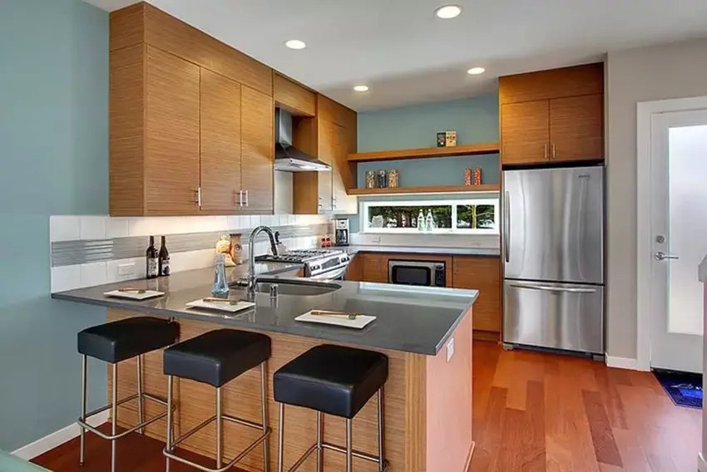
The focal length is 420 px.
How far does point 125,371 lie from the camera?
2.48 metres

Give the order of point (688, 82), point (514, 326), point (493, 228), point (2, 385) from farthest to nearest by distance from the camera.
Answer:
point (493, 228) → point (514, 326) → point (688, 82) → point (2, 385)

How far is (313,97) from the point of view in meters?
4.26

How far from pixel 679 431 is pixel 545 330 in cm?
138

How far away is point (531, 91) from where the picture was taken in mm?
3830

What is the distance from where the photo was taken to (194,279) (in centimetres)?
273

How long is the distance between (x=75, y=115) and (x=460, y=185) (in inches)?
139

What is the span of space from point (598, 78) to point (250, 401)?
3.76 metres

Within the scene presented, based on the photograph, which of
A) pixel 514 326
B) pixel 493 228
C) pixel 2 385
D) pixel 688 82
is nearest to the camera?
pixel 2 385

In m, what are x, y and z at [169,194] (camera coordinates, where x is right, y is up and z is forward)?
(-1.15, 0.26, 2.60)

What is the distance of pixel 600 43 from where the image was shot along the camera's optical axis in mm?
3148

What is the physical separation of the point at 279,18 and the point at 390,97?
209 cm

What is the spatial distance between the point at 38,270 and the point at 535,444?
9.36 ft

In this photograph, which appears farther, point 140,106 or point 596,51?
point 596,51

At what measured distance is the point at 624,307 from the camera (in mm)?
3406

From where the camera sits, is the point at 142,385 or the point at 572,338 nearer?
the point at 142,385

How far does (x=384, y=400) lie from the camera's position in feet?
5.57

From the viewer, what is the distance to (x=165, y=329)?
2.13 m

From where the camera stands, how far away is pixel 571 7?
2547 mm

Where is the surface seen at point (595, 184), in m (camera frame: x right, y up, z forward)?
(2.06, 0.44, 3.53)

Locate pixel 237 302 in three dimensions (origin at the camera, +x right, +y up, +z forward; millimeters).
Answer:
(-537, -306, 1920)

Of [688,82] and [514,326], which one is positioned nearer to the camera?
[688,82]

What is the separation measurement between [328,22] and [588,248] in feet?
9.19
